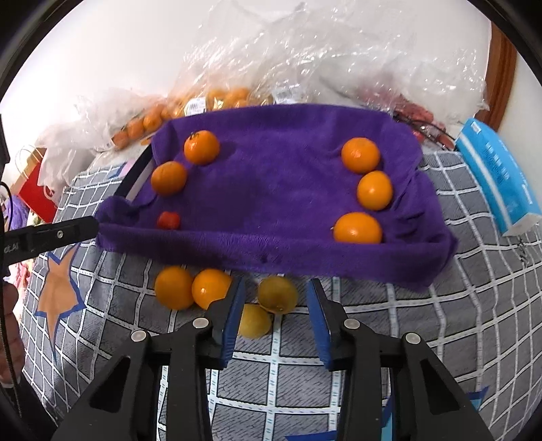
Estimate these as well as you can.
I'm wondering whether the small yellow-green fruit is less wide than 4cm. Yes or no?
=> yes
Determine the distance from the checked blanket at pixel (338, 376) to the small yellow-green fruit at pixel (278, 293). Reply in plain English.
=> approx 7.2cm
